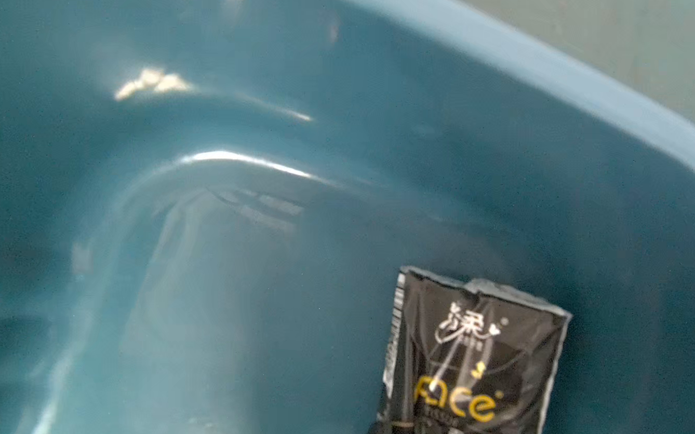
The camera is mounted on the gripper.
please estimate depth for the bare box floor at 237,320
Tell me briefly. Its depth is about 4.0 inches.
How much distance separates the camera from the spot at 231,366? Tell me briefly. The spot at 231,366 sits about 4.0 inches away.
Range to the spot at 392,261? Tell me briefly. The spot at 392,261 sits about 4.2 inches away.
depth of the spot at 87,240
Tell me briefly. Somewhere near 3.9 inches.
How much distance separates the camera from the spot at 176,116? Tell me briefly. Roughly 3.8 inches.
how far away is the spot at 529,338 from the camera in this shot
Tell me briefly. 3.6 inches, roughly.
